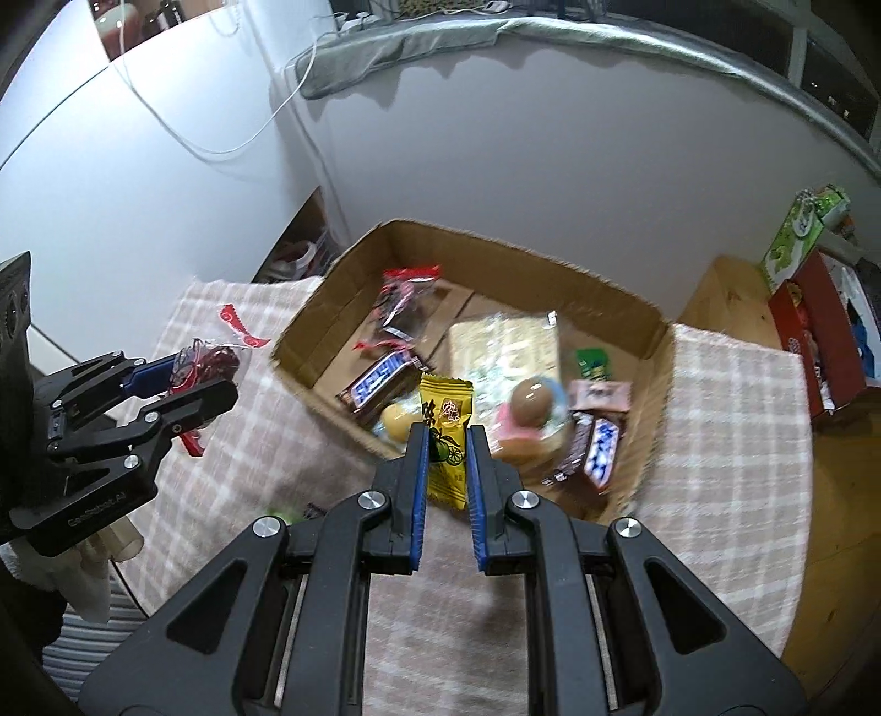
1. For my lab report, what is the width of the brown egg at column 530, row 399?
2.4cm
2. From where this photo was taken, how far away is the brown egg at column 530, row 399?
18.3cm
3. how far apart the cardboard box at column 488, row 277 and the brown egg at column 530, row 399
12.9cm
